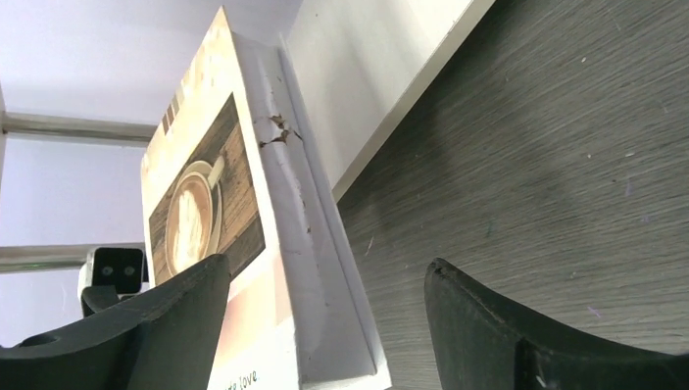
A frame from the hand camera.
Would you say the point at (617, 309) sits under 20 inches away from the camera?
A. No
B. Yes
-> B
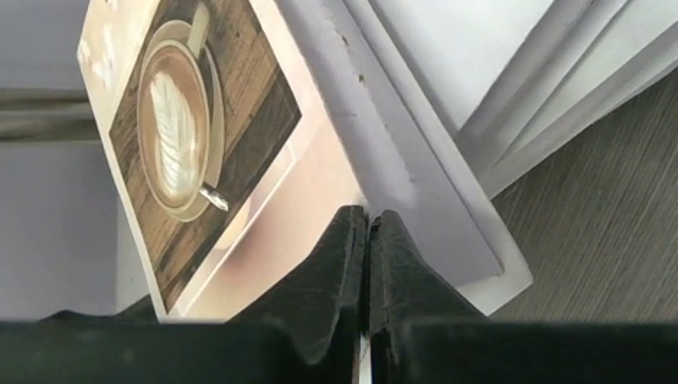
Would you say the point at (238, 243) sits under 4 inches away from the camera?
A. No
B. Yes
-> A
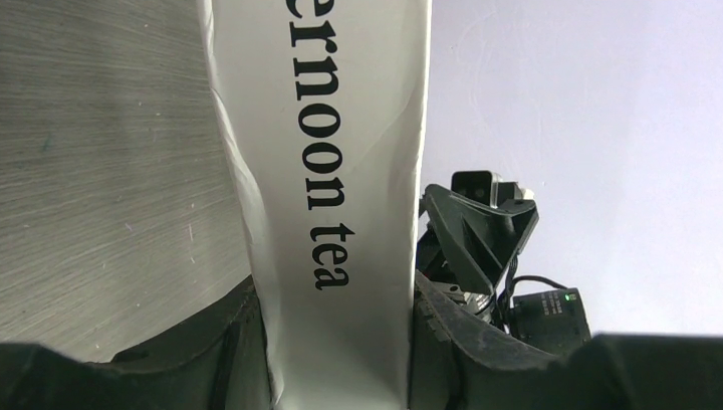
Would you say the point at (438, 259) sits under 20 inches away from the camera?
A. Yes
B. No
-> A
